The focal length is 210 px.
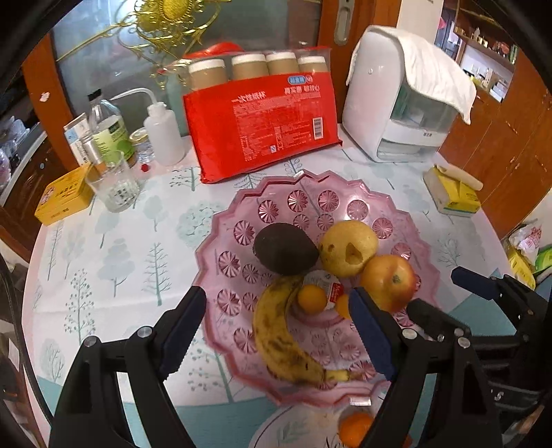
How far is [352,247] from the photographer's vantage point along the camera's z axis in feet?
0.75

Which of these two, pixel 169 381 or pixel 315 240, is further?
pixel 315 240

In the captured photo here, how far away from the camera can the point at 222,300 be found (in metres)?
0.20

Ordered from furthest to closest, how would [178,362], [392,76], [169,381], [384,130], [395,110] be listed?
1. [384,130]
2. [395,110]
3. [392,76]
4. [169,381]
5. [178,362]

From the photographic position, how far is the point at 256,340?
173 mm

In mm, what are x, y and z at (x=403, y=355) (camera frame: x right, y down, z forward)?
(49, 46, 60)

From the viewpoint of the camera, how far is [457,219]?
343 millimetres

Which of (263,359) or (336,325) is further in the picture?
(336,325)

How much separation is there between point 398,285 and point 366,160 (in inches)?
12.55

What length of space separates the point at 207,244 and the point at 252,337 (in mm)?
104

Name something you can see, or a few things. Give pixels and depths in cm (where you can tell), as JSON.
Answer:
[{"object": "red-yellow apple", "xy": [388, 281], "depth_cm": 18.9}, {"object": "pink glass dish", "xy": [296, 200]}, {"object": "cloth", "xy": [432, 70]}, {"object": "yellow pear", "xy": [346, 246], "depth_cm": 22.9}, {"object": "yellow box", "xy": [63, 200]}, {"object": "spotted banana", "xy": [279, 338], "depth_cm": 16.9}]

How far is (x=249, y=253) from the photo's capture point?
24.9 cm

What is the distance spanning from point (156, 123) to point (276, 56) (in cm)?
23.8

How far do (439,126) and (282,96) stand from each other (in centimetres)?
37.3

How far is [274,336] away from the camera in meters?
0.17

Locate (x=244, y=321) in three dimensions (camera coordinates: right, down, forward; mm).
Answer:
(-31, 88, 199)

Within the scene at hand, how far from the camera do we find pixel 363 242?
224mm

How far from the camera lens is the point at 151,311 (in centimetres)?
22.9
